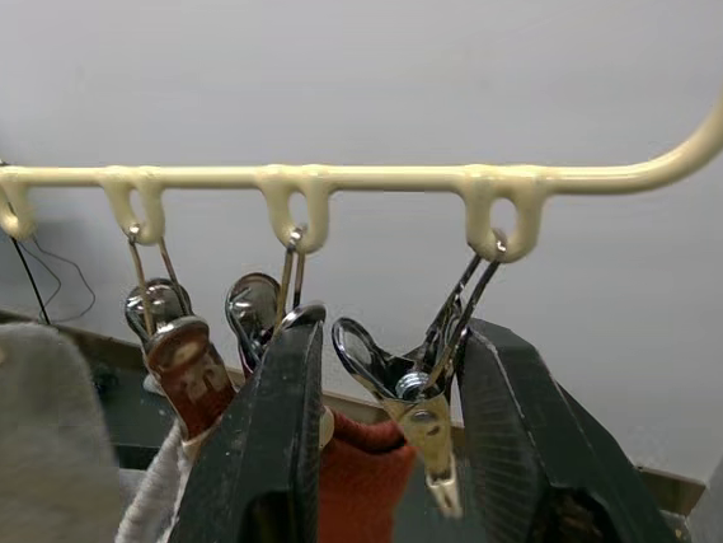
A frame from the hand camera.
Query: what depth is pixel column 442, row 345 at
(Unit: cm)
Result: It's 10.3 cm away.
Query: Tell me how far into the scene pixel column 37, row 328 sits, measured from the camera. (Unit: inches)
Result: About 6.3 in.
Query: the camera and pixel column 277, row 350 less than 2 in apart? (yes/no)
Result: No.
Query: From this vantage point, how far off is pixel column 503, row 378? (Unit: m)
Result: It's about 0.077 m away.
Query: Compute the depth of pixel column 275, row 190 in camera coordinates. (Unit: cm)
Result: 10.6 cm from the camera.
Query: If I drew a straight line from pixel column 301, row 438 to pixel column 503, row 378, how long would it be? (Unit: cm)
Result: About 3.2 cm.
